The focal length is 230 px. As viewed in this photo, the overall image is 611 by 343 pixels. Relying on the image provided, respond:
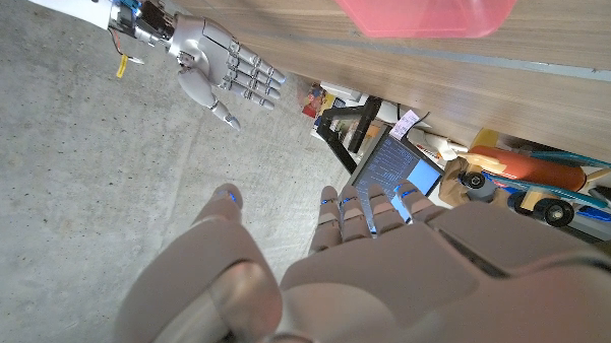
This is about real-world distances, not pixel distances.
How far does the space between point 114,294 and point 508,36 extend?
4.488ft

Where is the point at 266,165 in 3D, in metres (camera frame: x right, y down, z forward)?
(-0.213, -0.026, 1.232)

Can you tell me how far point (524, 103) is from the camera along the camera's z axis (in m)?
0.328

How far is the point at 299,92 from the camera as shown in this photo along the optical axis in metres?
1.192

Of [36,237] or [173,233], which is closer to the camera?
[36,237]

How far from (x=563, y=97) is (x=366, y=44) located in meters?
0.257

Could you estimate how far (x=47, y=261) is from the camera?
72.3 cm

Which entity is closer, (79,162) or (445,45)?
(445,45)

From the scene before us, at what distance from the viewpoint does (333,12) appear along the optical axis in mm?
338

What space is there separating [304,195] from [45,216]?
1.199m

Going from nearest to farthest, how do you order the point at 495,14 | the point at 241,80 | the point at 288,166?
the point at 495,14 → the point at 241,80 → the point at 288,166

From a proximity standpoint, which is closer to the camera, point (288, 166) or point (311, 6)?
point (311, 6)

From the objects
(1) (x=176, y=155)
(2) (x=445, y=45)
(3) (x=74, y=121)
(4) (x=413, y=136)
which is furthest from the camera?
(4) (x=413, y=136)

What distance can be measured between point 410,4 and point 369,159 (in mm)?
508

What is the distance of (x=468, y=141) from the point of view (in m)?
0.798

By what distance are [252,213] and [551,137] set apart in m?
1.196

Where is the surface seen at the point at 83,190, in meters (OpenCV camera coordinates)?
(-0.729, 0.058, 0.727)

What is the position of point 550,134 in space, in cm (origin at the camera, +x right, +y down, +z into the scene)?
(39.8, -5.5, 37.7)

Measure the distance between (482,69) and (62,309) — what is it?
1379 millimetres

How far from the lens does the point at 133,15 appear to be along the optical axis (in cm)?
32.8

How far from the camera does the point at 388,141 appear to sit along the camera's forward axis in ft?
2.181

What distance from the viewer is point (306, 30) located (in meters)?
0.445

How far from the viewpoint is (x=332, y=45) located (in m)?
0.446
